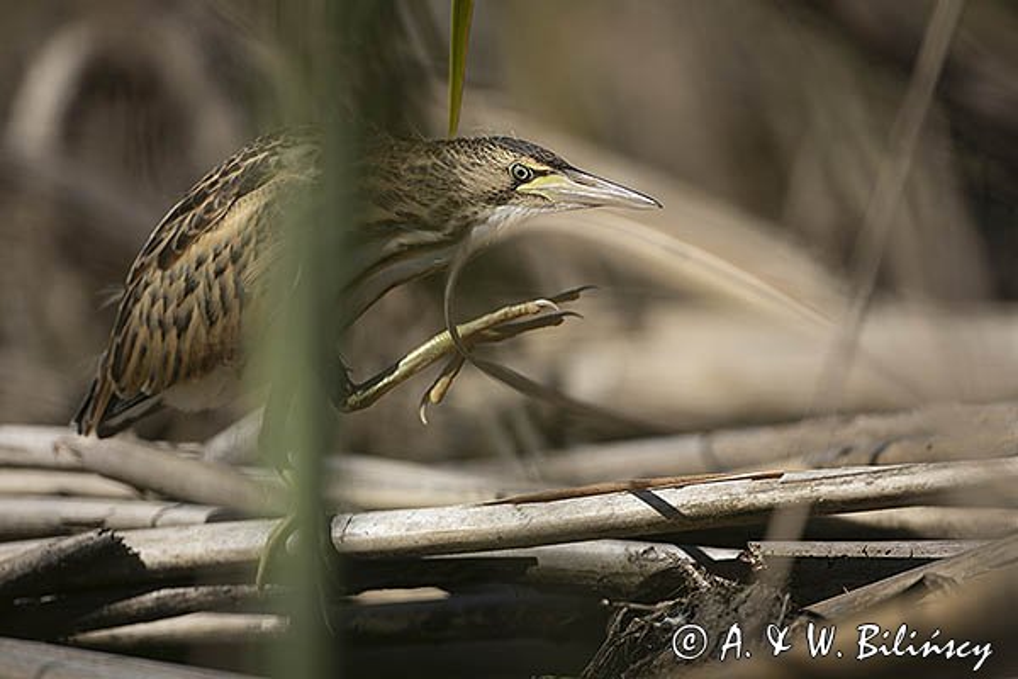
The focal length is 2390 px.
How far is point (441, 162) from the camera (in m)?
0.914
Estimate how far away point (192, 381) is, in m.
1.077
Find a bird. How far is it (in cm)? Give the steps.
Position in the image: (245, 245)
Opposite edges: (72, 423), (555, 153)
Span in the image = √((555 - 72)² + (423 - 153)²) = 553 px
Physical span ≈ 22.0 cm
Distance from the camera = focal length · physical span / span in the image = 2390 · 22.0 / 553 = 95.1 cm
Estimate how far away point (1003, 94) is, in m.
1.300
